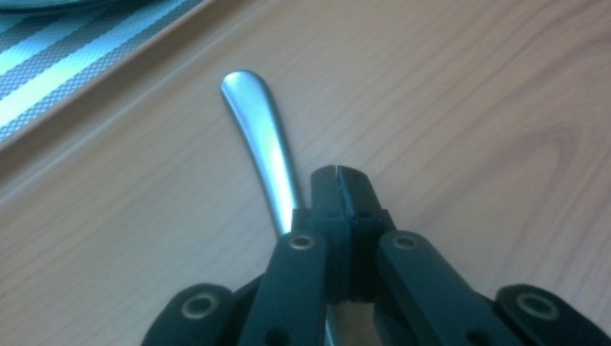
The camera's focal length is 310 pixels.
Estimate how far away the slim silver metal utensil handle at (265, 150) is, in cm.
12.4
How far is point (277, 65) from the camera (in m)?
0.134
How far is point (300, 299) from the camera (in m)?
0.054
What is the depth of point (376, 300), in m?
0.078
